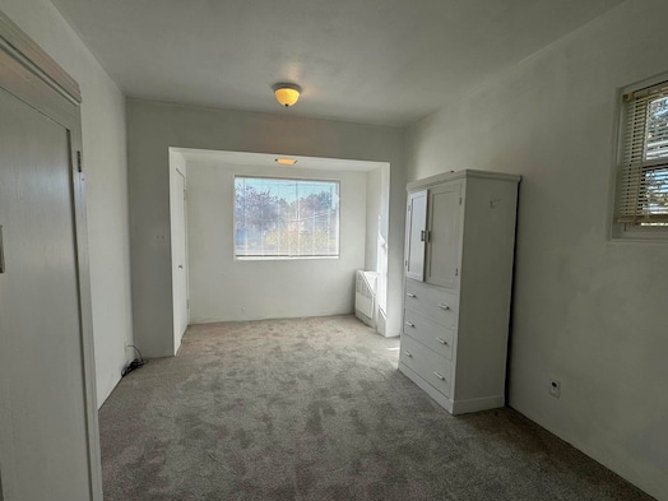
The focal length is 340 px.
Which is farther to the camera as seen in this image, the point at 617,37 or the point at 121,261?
the point at 121,261

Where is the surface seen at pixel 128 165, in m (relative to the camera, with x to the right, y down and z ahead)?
(-2.02, -0.84, 3.30)

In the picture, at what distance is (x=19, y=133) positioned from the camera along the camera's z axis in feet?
2.45

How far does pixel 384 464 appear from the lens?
78.8 inches

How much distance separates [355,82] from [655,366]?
277 centimetres

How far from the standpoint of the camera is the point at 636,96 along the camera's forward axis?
76.4 inches

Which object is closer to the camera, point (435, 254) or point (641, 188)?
point (641, 188)

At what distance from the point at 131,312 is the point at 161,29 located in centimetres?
254

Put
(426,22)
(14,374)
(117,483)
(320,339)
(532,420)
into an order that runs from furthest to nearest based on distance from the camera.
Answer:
1. (320,339)
2. (532,420)
3. (426,22)
4. (117,483)
5. (14,374)

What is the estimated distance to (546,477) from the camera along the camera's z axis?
6.32 feet

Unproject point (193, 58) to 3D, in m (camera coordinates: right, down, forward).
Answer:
(-1.05, -1.43, 2.53)

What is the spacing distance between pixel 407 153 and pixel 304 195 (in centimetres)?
167

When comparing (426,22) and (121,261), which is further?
(121,261)

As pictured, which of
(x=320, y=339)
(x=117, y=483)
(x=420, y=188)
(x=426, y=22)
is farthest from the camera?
(x=320, y=339)

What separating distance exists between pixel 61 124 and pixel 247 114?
2.90 m

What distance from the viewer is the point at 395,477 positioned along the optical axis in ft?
6.22

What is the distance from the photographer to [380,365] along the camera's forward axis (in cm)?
345

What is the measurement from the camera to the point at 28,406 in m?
0.75

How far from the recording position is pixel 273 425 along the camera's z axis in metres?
2.36

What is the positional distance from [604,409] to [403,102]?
9.54 ft

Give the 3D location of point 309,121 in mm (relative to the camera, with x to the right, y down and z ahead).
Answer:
(-284, -1437, 3819)

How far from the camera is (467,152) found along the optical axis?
3207 millimetres

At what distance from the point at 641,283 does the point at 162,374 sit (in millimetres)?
3626
